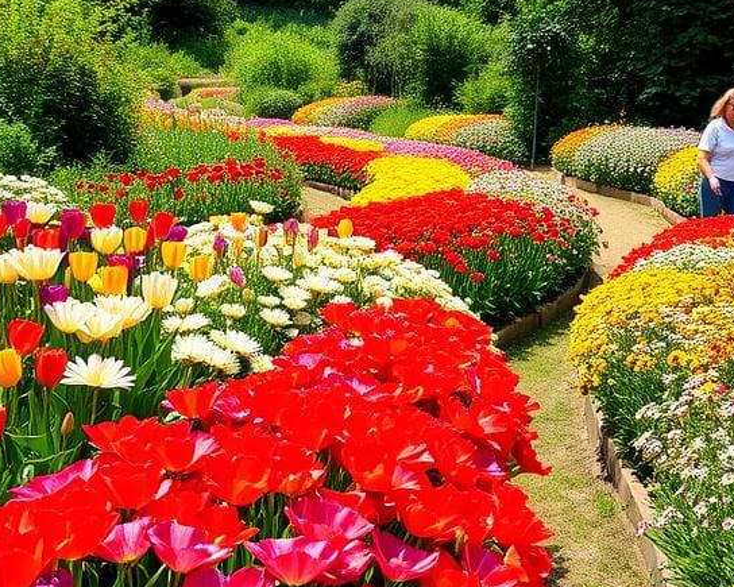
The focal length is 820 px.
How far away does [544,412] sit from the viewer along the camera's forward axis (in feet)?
17.4

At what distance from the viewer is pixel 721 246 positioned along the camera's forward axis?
5.99 meters

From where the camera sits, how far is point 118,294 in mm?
2710

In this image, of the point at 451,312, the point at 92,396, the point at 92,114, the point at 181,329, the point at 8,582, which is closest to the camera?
the point at 8,582

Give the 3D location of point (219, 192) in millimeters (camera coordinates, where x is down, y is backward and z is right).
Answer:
(-1119, -9022, -1605)

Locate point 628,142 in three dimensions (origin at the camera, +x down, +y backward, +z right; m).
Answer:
(-2.65, -13.94, 4.58)

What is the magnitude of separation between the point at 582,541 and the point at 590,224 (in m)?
5.12

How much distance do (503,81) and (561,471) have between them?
1753 cm

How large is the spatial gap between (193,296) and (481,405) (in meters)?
1.37

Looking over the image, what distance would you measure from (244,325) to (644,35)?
1704 cm

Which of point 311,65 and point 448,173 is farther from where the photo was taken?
point 311,65

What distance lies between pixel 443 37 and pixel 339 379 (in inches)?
850

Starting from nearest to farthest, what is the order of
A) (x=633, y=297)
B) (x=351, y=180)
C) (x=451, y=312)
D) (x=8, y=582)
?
(x=8, y=582), (x=451, y=312), (x=633, y=297), (x=351, y=180)

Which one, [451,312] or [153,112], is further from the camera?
[153,112]

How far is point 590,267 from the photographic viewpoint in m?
8.21

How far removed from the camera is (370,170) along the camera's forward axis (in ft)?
41.8

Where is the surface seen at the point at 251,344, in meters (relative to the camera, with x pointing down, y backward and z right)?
(0.17, -2.83, -0.39)

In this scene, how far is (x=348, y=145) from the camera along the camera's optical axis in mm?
15533

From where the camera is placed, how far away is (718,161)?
744 centimetres

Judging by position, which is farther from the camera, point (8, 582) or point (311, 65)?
point (311, 65)

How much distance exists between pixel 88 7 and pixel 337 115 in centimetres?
1069

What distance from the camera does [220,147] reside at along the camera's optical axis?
11.7 m

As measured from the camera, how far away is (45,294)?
2.52 m
